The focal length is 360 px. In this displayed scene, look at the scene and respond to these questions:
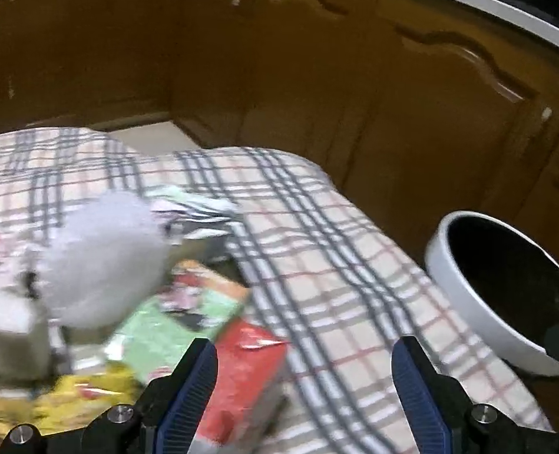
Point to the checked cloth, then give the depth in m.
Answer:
(349, 288), 0.268 m

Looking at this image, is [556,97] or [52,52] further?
[52,52]

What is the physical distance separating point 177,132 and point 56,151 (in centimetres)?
105.3

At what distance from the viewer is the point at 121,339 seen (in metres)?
0.171

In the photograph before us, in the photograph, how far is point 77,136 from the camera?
48.9 cm

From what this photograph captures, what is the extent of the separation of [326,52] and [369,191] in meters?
0.355

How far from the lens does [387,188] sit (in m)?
0.790

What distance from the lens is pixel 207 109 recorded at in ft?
4.166

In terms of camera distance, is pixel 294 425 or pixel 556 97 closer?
pixel 294 425

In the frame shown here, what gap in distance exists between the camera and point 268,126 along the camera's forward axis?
3.426 ft

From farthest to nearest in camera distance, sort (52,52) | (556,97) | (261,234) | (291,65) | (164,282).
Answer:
(52,52)
(291,65)
(556,97)
(261,234)
(164,282)

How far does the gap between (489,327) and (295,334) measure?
0.147 metres

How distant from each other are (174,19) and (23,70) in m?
0.617

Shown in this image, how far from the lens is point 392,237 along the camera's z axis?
816 millimetres

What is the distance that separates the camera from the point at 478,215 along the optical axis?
36.3 centimetres

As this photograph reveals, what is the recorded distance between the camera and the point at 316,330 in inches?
9.33

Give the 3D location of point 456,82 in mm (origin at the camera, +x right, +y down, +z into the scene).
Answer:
(327, -278, 591)

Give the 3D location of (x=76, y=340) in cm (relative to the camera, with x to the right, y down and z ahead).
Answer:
(-12.7, 6.8, 19.4)

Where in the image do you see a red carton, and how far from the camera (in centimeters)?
[242,388], 15.0 centimeters

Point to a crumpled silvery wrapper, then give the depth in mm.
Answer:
[195,218], 224 mm
